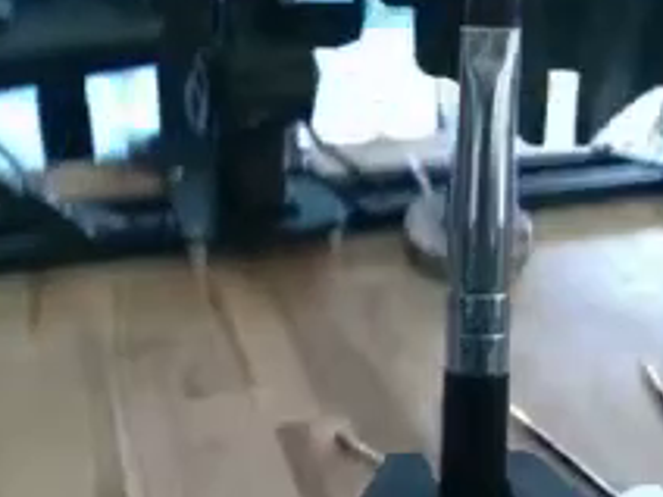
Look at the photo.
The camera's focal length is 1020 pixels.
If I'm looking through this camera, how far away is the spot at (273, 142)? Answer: About 76.2 centimeters
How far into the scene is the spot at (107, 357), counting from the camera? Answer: About 65.1 centimeters
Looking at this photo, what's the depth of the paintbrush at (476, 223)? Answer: About 9.9 centimeters
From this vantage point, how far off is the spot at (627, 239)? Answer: About 80.0 centimeters
